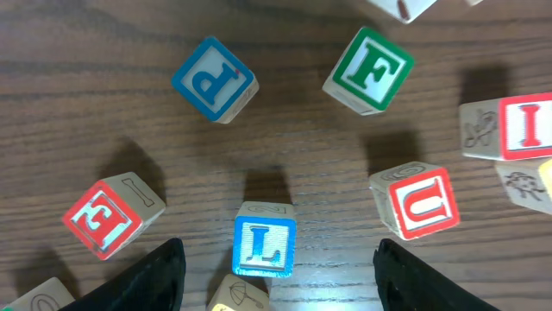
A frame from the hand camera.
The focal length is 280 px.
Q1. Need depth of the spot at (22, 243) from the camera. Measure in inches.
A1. Roughly 6.7 in

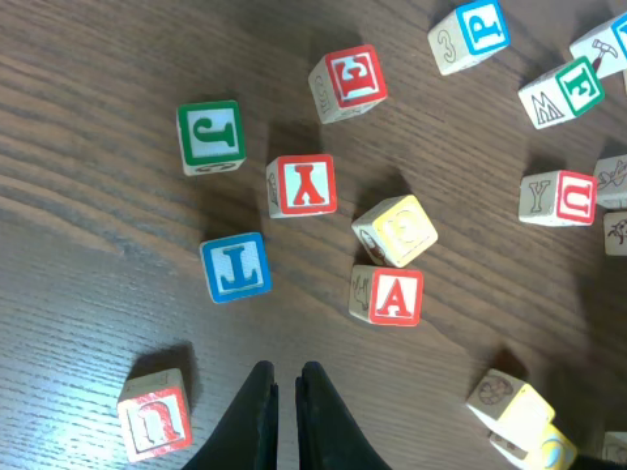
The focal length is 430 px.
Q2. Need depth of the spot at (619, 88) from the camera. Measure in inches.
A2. Roughly 12.7 in

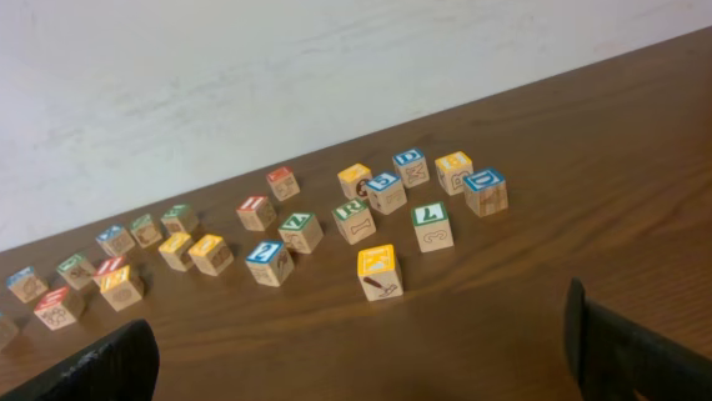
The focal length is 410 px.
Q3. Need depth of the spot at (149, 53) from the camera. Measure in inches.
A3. Roughly 21.1 in

